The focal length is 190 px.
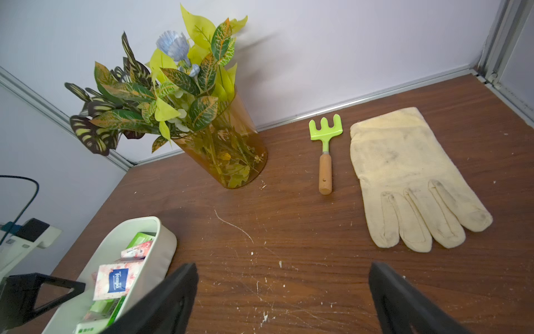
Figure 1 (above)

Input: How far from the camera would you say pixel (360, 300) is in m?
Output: 0.233
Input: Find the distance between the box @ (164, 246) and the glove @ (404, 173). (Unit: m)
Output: 0.452
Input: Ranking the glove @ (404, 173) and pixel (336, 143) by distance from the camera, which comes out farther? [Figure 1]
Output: pixel (336, 143)
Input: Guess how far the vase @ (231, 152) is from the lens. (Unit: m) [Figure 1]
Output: 0.395
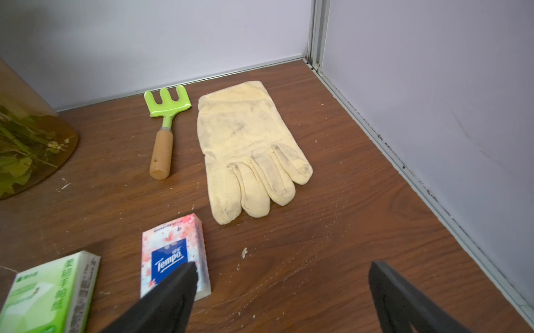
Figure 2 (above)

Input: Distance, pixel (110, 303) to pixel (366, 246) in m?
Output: 0.269
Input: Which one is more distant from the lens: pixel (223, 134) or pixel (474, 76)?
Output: pixel (223, 134)
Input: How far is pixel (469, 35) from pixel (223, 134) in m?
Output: 0.319
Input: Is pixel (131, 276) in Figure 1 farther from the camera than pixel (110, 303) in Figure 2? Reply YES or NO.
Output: YES
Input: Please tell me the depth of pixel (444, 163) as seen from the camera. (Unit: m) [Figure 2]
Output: 0.253
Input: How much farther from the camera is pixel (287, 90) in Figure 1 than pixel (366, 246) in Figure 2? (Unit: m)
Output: 0.283
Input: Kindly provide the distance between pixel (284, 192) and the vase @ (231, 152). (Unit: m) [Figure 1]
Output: 0.136
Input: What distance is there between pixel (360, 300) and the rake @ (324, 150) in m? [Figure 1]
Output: 0.251
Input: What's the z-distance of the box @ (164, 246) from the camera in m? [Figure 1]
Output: 0.370
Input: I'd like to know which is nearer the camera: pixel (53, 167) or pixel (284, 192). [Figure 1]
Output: pixel (284, 192)
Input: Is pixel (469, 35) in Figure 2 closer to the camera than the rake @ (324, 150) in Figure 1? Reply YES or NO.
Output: YES
